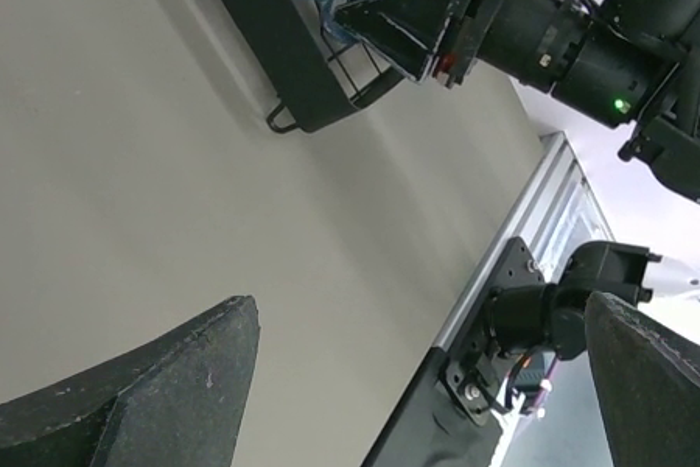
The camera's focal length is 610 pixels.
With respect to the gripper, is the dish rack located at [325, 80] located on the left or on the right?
left

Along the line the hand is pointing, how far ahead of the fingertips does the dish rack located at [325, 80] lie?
about 9.2 in

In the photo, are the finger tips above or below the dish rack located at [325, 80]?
below

